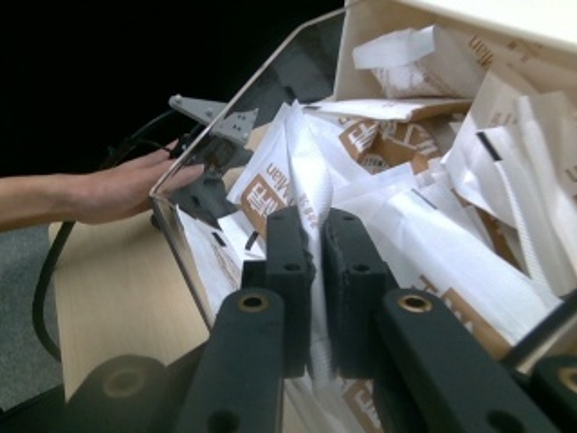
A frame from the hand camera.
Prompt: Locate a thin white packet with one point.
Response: (318, 184)

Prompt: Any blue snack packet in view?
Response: No.

